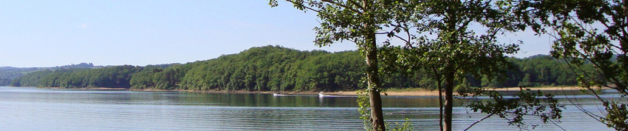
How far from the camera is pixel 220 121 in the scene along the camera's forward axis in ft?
158

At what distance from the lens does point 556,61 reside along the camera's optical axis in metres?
10.4

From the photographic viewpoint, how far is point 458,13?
9.57 meters

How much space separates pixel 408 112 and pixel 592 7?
48323 mm

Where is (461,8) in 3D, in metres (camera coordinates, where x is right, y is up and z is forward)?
(2.17, 0.84, 9.56)

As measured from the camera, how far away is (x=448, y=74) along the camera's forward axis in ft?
31.9

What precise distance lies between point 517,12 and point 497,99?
51.2 inches

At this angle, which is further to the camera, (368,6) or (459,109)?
(459,109)

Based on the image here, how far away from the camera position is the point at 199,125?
4447cm

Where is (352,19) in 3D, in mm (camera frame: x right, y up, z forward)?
(609, 738, 10112)

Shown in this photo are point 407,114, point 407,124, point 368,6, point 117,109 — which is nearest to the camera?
point 368,6

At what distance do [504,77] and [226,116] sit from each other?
4560 centimetres

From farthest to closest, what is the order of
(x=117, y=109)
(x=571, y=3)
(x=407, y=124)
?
(x=117, y=109) → (x=407, y=124) → (x=571, y=3)

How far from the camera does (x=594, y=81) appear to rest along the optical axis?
9312 mm

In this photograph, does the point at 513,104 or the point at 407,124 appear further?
the point at 407,124

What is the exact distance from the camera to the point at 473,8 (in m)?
9.50

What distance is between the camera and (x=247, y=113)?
193 feet

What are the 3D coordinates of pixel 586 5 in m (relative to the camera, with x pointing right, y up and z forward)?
(3.65, 0.80, 8.84)

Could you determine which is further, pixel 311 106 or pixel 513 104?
pixel 311 106

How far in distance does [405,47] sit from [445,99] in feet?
4.47

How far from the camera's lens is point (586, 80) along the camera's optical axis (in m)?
9.52

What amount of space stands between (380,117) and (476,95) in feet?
5.69

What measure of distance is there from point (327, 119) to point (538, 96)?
39069mm
